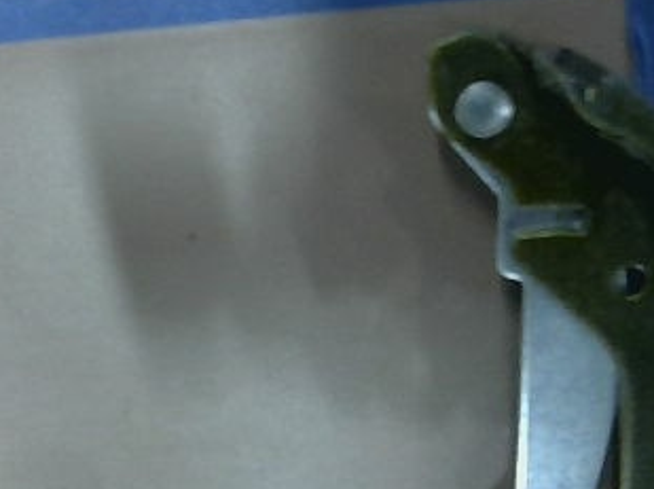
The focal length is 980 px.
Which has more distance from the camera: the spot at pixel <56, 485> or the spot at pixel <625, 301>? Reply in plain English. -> The spot at pixel <56, 485>, it's more distant.
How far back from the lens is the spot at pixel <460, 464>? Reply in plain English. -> Estimated at 20.6 centimetres.
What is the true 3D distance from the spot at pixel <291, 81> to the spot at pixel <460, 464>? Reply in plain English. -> 8.7 centimetres
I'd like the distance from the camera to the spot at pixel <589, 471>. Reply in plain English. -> 19.1 centimetres from the camera.
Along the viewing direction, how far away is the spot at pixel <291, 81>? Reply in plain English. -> 18.0 centimetres, roughly.
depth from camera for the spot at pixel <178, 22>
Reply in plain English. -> Around 17.7 centimetres.
